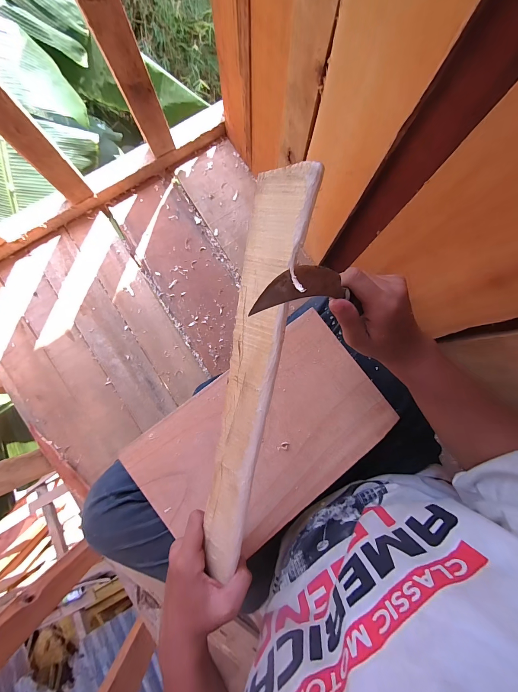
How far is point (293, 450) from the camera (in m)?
0.378
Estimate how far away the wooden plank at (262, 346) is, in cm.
24.6
